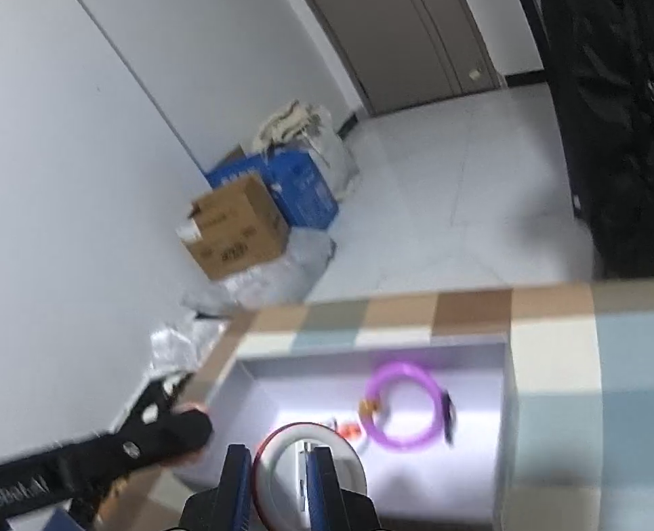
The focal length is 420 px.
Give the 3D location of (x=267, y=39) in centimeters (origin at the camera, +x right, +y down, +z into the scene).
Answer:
(-25.9, -115.8, 188.0)

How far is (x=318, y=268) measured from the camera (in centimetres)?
125.6

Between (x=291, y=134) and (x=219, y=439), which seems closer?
(x=219, y=439)

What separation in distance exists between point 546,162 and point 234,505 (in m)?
1.49

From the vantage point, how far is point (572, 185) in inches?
36.25

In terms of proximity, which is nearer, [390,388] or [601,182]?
[390,388]

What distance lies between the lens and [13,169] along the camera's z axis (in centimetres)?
82.8

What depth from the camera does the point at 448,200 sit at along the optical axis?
4.372 ft

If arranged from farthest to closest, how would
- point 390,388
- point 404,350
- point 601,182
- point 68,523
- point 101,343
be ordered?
point 101,343
point 68,523
point 601,182
point 390,388
point 404,350

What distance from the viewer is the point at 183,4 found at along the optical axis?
55.97 inches

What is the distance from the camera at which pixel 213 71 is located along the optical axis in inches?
60.01

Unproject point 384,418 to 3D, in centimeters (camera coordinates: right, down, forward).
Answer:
(3.9, 9.7, 25.5)

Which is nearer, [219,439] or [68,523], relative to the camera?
[219,439]

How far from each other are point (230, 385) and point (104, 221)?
981 millimetres

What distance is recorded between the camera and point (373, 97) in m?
2.45

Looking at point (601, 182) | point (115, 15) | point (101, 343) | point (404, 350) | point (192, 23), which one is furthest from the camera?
point (192, 23)

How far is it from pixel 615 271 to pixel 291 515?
0.50 meters

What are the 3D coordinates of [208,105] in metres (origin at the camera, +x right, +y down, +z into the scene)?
(-0.428, -0.630, 1.479)

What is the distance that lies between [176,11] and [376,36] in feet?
3.96

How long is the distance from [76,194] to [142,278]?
1.042 feet

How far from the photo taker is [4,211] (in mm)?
802

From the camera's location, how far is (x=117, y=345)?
102.9 centimetres

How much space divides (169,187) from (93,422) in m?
0.76
